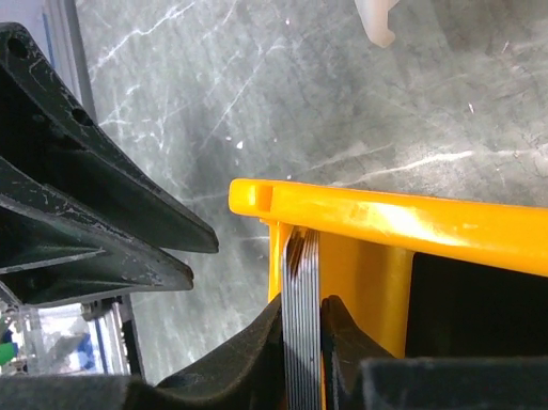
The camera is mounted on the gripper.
depth at the yellow bin at (x=424, y=229): 8.2 centimeters
the yellow bin at (x=424, y=229) left/right of gripper: right
